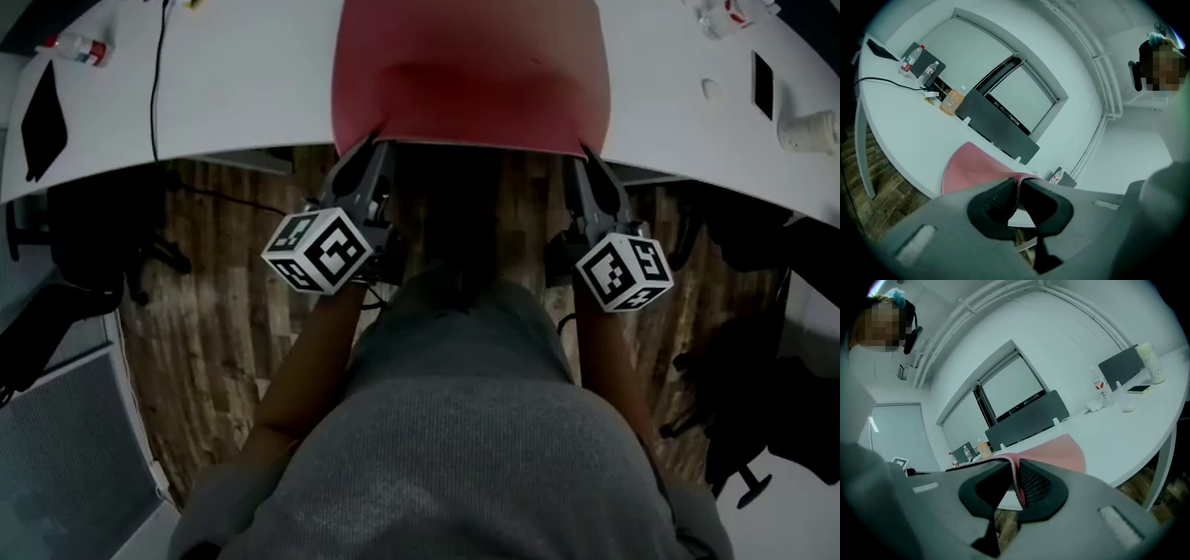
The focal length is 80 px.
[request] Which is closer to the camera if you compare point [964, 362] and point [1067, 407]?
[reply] Point [1067, 407].
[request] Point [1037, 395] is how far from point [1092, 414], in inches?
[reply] 23.8 inches.
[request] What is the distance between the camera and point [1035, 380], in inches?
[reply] 34.4 inches.
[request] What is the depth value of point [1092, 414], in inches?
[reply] 14.3 inches.
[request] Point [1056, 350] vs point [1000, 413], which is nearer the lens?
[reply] Point [1056, 350].
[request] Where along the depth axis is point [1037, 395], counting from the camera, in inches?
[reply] 35.1 inches.
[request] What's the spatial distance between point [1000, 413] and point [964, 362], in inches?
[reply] 37.9 inches.
